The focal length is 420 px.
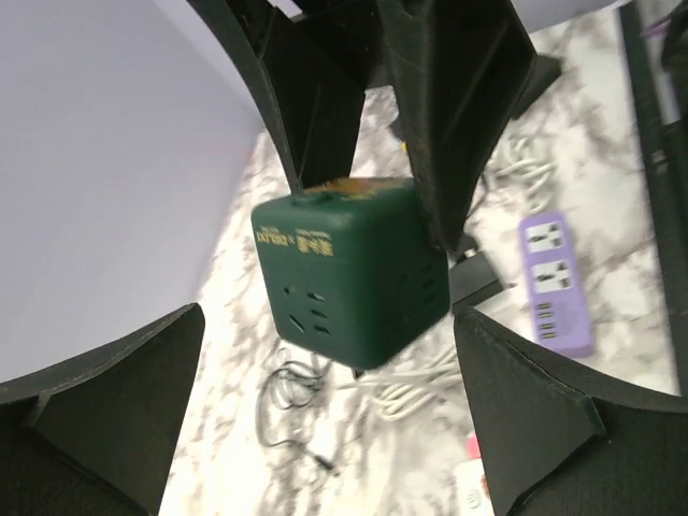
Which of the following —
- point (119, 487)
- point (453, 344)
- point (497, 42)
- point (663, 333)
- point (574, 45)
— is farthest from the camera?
point (574, 45)

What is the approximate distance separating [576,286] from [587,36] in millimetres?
425

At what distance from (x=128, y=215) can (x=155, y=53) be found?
12.44 inches

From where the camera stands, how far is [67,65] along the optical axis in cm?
63.6

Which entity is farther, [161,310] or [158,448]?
[161,310]

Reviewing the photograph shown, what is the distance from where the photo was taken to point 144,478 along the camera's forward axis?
0.347 ft

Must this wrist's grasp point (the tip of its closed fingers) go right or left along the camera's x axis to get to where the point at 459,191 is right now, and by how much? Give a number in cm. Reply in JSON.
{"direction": "right", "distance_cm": 4.6}

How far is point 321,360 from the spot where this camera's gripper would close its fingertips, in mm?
443

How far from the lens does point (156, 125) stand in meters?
0.763

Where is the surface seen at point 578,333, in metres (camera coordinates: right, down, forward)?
(0.220, 0.067, 0.397)

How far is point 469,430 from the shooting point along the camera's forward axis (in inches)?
17.10

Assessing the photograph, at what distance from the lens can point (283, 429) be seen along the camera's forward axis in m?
0.554

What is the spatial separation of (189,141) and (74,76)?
21.8 cm

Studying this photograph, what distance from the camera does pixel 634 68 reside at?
544 mm

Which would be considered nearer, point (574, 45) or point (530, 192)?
point (530, 192)

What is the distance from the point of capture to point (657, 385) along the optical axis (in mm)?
372

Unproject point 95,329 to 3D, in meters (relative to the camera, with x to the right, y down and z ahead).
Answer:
(-0.390, 0.102, 0.645)

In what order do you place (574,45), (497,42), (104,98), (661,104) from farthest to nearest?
(104,98) → (574,45) → (661,104) → (497,42)

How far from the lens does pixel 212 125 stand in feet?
2.881

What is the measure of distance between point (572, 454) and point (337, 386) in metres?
0.489

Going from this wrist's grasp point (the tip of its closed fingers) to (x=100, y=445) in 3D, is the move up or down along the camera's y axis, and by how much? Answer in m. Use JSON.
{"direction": "down", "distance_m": 0.019}

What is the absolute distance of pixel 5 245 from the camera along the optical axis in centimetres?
55.4

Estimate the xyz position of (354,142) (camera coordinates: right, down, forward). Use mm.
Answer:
(3, -59, 205)

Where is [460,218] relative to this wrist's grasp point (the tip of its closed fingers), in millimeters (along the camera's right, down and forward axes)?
(47, -35, 0)

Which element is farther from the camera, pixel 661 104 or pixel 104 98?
pixel 104 98

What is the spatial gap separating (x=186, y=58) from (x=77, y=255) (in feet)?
1.485

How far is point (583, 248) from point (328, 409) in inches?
14.03
